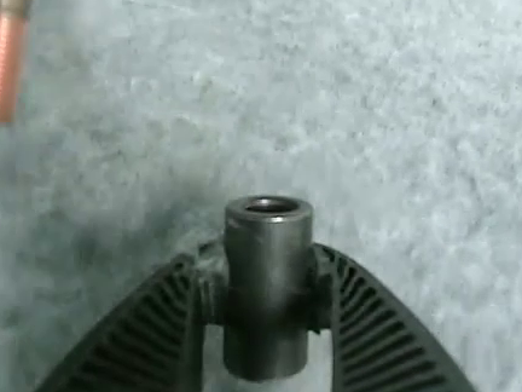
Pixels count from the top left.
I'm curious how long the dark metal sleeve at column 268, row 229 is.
3.9 centimetres
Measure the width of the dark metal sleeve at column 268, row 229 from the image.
1.7 centimetres
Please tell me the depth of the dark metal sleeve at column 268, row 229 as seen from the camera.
10.9 centimetres
